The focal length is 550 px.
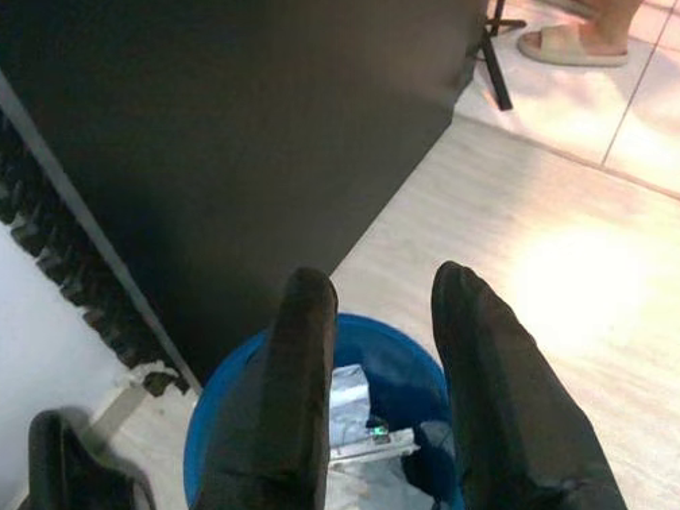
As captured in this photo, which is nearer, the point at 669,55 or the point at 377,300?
the point at 377,300

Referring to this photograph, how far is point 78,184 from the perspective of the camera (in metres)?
0.409

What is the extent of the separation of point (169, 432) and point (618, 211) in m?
0.896

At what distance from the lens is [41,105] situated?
0.354 meters

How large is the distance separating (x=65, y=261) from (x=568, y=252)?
826mm

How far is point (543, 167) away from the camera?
1123mm

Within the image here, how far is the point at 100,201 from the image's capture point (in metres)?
0.434

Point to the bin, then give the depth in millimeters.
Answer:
(397, 364), 653 millimeters

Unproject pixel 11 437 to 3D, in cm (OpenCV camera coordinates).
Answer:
(-39.7, 22.1, 65.9)

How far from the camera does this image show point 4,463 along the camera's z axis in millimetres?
673

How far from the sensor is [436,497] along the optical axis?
24.29 inches

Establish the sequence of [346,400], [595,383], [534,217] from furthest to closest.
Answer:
[534,217], [595,383], [346,400]

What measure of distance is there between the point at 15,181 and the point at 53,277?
128 mm

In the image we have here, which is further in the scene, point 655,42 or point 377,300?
point 655,42

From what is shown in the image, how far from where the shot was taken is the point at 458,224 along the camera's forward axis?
103.9 cm

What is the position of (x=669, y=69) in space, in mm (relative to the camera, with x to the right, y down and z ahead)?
(789, -445, 1311)

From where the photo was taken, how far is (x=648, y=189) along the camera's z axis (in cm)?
109.1

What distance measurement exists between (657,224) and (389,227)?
19.86 inches
